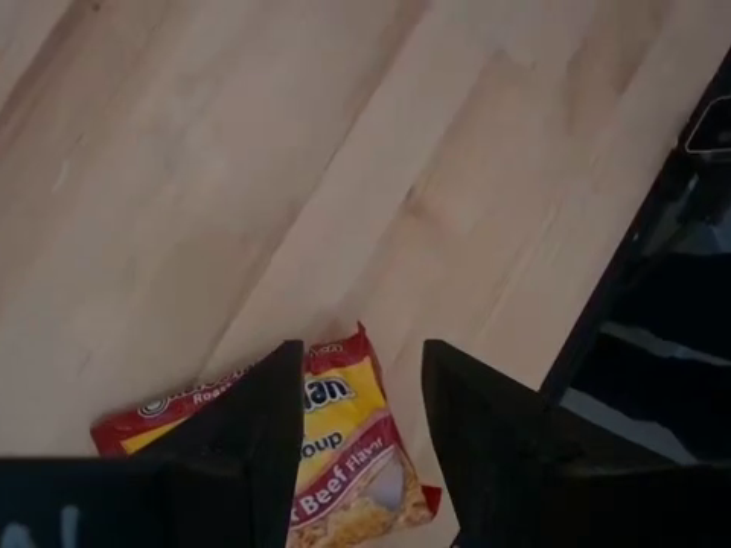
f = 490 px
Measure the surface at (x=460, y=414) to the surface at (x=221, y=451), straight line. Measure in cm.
about 4.2 cm
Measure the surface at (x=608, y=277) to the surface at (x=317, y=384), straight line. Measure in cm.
about 22.0 cm
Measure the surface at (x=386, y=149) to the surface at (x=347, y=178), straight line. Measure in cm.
about 2.7 cm
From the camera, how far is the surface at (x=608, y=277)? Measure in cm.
about 34.6 cm
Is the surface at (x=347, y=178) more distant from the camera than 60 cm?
no
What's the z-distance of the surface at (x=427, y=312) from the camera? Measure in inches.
about 11.6 in
